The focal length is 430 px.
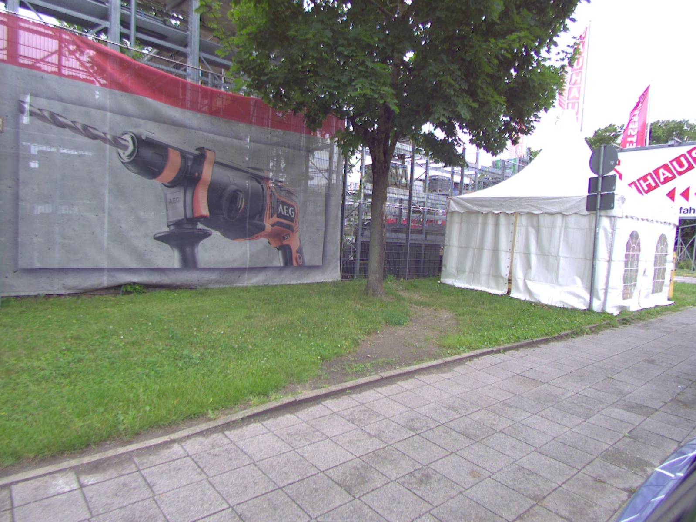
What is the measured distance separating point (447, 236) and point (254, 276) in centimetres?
556

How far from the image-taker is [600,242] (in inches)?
354

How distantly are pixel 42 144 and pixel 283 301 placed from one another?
4422mm

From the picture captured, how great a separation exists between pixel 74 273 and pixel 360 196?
6640 mm

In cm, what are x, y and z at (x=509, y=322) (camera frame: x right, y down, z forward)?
(255, 94, 703)

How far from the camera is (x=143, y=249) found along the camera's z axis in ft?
24.3

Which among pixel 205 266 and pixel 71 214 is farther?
pixel 205 266

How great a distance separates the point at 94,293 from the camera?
23.0 ft

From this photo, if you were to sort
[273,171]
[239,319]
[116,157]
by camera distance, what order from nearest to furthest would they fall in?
[239,319]
[116,157]
[273,171]

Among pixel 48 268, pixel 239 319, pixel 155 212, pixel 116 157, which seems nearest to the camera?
pixel 239 319

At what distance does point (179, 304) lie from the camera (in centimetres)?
646

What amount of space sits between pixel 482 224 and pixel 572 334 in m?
4.65

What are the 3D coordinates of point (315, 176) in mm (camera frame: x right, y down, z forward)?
(-755, -1879, 9923)

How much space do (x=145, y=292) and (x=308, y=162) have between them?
442cm

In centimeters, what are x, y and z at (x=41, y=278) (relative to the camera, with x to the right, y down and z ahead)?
(-482, 26, 650)

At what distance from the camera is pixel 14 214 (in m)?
6.23

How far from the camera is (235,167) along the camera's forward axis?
861cm

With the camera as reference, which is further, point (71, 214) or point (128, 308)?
point (71, 214)

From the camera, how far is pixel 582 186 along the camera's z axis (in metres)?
9.76

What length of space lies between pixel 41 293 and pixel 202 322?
10.1 ft

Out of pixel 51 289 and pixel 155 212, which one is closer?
pixel 51 289

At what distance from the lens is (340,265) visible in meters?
10.6

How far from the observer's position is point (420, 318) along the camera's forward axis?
23.7 feet
